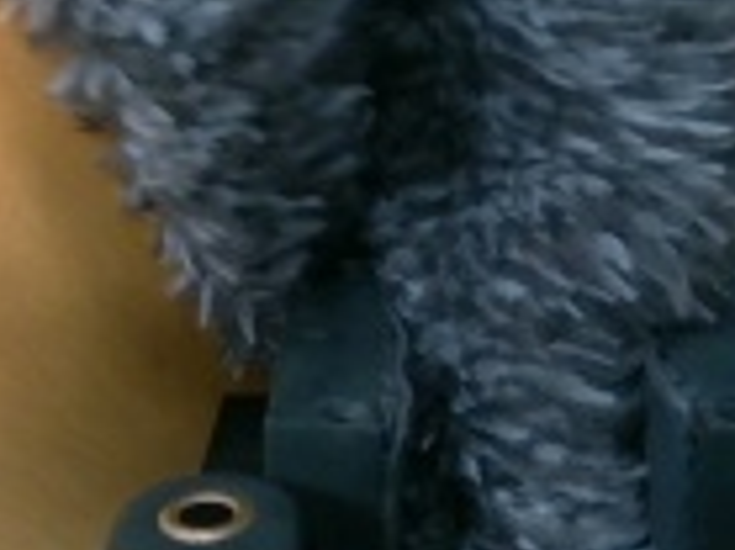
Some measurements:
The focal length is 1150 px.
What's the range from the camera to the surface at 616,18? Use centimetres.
Around 8.2cm
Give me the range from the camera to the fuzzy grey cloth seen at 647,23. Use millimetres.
Around 82mm
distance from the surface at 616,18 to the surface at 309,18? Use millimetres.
Around 22mm
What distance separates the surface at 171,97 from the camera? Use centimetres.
Around 8.0cm
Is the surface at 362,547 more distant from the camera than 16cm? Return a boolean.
False
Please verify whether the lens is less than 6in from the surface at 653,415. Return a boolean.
True
